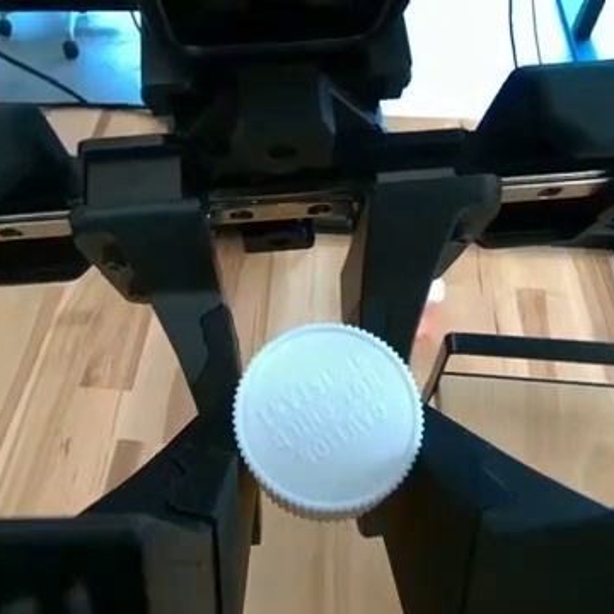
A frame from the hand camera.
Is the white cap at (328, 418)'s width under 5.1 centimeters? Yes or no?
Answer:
yes
